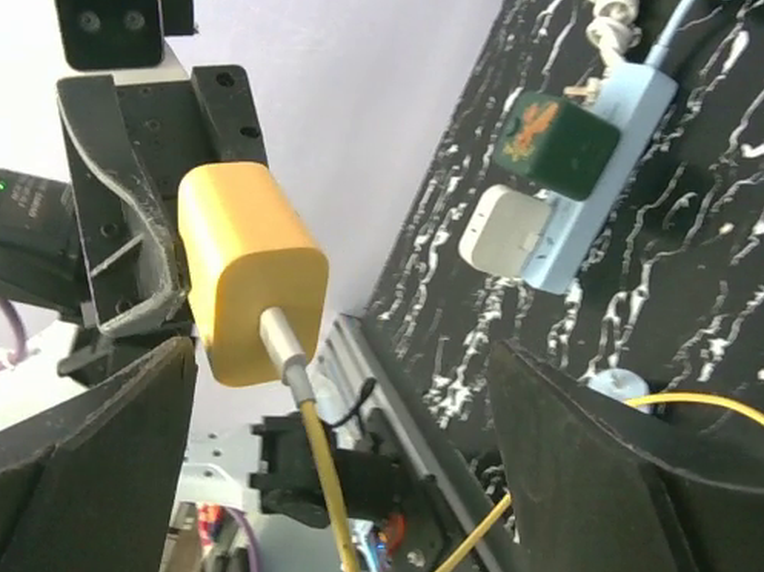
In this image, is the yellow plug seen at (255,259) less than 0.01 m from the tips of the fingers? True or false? False
